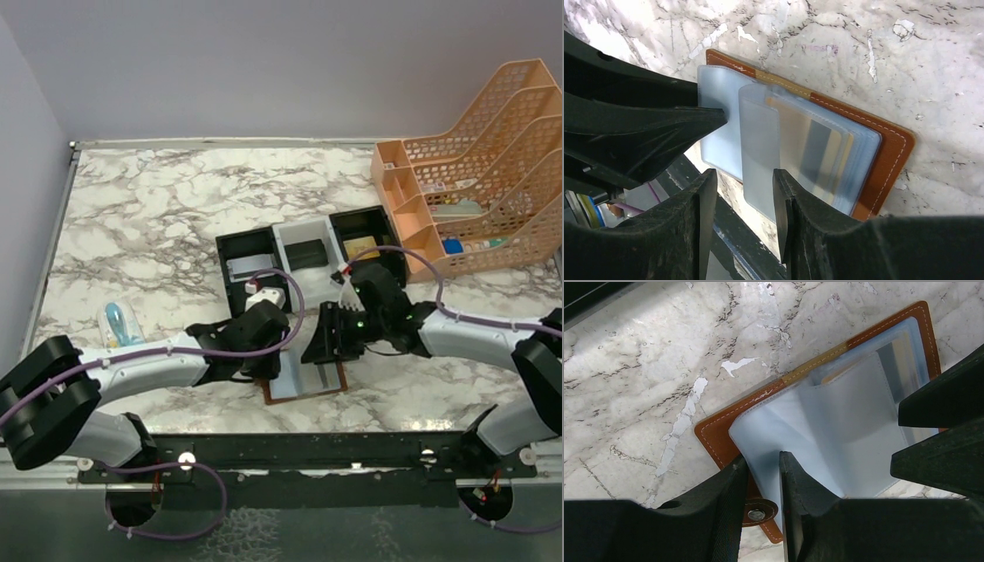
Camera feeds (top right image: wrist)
Prompt: What left-right shift would put the TCP in line with the gold-tan credit card at pixel (792,137)?
[A] 2.8 centimetres to the right
[B] 2.8 centimetres to the left
Response: A

Prompt: How far in the gripper's pointing direction does the gold-tan credit card at pixel (792,137) lie beyond the fingertips?
Response: 1.8 centimetres

